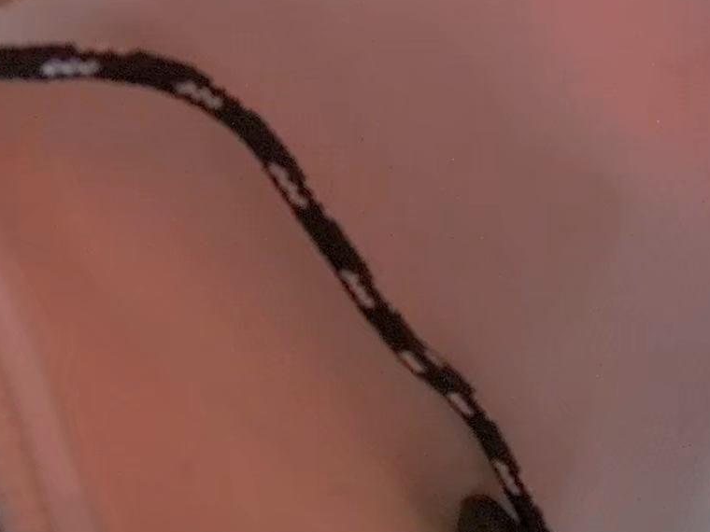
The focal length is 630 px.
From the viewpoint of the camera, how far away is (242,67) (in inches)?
3.31

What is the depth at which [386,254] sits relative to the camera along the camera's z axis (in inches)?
3.79

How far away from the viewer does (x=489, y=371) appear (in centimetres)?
10.4

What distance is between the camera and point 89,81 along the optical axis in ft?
0.262

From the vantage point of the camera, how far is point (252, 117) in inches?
3.42

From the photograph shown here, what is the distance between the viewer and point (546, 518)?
112mm

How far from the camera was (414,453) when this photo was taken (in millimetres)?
102
